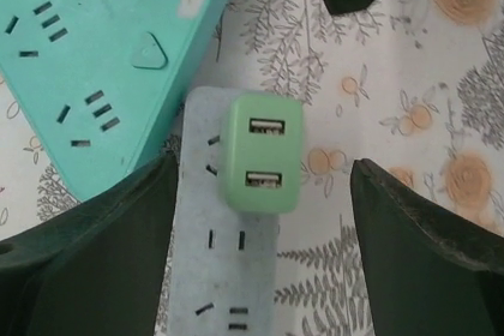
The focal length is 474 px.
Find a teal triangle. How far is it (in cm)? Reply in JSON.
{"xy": [76, 1], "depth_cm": 18.9}
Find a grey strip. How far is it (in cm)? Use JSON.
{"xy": [224, 282], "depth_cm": 19.6}
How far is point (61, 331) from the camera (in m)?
0.07
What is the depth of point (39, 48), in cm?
18.9
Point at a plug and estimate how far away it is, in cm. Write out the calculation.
Pixel: (263, 154)
Endpoints: (256, 211), (265, 94)
Apparent span = sqrt((265 - 256)**2 + (211 - 94)**2) = 117 px
Real span ~ 4.0 cm
Distance = focal length * real span / apparent span = 474 * 4.0 / 117 = 16.2 cm
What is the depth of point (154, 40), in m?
0.19
